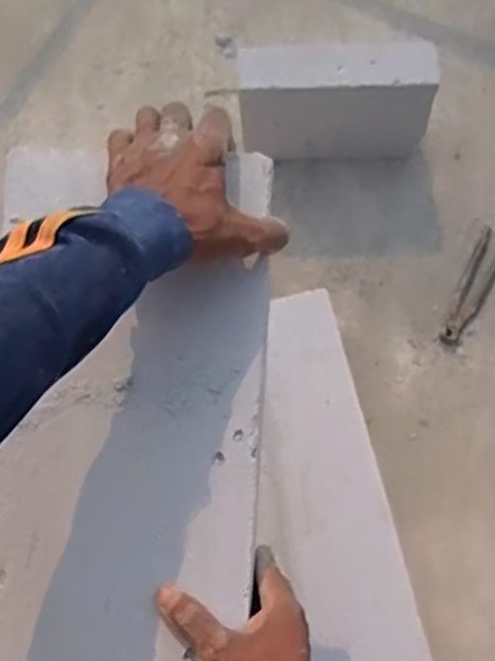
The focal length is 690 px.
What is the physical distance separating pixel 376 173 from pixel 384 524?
2.218 ft

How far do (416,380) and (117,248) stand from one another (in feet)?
2.844

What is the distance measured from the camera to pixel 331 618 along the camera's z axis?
0.918m

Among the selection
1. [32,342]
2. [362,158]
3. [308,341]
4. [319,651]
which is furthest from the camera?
[362,158]

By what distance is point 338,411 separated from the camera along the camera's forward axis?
3.265 ft

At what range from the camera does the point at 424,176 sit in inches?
51.69

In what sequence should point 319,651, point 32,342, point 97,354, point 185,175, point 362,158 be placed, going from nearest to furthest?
point 32,342, point 185,175, point 97,354, point 319,651, point 362,158

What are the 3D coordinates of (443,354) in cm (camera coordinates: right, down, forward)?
(34.0, 4.7, 119.1)

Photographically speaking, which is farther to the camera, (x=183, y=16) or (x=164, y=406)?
(x=183, y=16)

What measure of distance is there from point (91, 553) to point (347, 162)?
1008 mm

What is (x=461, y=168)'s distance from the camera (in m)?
1.314

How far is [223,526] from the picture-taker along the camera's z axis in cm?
48.6

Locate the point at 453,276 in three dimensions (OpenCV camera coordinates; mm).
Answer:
(365, -90, 1237)

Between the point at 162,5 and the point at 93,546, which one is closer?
the point at 93,546

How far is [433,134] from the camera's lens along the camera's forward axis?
4.404ft

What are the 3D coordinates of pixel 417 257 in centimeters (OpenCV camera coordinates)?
(30.4, -12.5, 125.3)

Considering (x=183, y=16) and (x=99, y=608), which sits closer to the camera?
(x=99, y=608)

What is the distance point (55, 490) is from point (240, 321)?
0.184 meters

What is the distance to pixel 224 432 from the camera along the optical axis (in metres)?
0.495

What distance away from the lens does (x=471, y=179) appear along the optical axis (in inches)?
51.44

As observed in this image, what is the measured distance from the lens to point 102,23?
143.7 centimetres

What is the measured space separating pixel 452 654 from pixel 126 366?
2.749ft

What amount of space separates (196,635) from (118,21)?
1.283 m
